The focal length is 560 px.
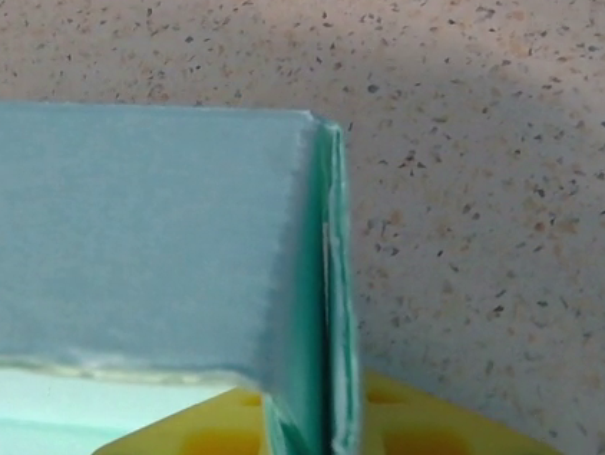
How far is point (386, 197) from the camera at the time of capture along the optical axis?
0.527 ft

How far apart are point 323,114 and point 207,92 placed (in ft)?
0.144

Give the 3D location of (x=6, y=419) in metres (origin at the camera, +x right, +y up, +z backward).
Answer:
(-0.072, -0.047, -0.141)

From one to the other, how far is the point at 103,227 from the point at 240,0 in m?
0.167

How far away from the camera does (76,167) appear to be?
6.4 cm

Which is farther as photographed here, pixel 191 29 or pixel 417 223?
pixel 191 29

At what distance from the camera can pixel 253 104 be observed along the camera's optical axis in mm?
185

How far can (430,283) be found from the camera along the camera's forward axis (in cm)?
14.9

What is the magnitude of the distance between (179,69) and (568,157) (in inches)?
5.19

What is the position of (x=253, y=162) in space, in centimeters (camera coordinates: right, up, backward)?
(-0.6, 0.7, -6.3)

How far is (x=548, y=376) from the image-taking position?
0.134 metres

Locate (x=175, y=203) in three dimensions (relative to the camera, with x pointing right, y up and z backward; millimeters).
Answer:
(-14, 3, -60)

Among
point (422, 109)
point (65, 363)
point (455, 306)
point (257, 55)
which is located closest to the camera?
point (65, 363)

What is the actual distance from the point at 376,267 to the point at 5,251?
110 millimetres

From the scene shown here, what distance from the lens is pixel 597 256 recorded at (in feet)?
0.458

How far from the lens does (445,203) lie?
0.155 metres

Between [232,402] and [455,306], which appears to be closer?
[232,402]

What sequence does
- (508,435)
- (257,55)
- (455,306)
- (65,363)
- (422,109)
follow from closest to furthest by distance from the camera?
1. (65,363)
2. (508,435)
3. (455,306)
4. (422,109)
5. (257,55)

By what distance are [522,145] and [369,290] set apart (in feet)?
0.194

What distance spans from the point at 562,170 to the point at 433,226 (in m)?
0.038

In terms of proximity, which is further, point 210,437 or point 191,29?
point 191,29

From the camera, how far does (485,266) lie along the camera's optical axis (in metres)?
0.146

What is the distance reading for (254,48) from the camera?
19.3cm
